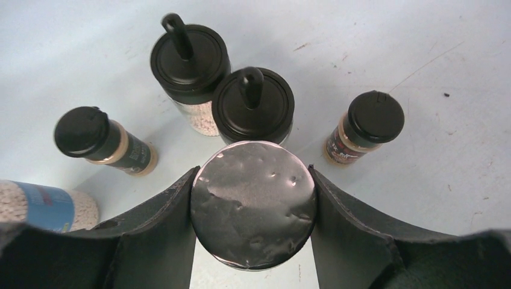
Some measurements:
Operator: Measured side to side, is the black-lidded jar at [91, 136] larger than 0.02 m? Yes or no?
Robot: Yes.
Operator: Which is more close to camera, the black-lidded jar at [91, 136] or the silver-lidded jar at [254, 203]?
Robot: The silver-lidded jar.
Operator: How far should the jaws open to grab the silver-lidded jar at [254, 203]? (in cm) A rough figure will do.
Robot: 5 cm.
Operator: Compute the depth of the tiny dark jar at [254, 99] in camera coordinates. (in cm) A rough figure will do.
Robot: 17 cm.
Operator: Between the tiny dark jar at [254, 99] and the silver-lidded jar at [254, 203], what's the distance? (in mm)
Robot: 82 mm.
